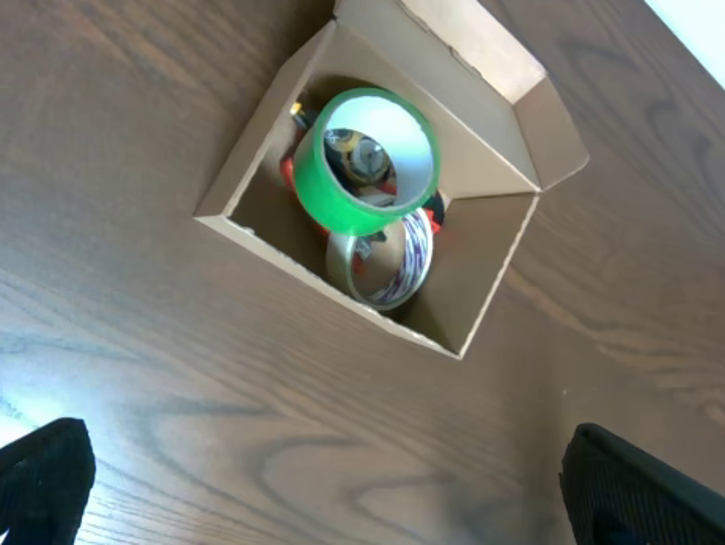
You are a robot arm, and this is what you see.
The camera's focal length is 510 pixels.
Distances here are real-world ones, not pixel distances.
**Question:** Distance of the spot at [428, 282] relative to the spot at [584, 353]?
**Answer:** 27.2 centimetres

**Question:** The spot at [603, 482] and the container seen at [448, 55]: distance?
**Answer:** 40.7 centimetres

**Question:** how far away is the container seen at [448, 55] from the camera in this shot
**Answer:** 43.0 centimetres

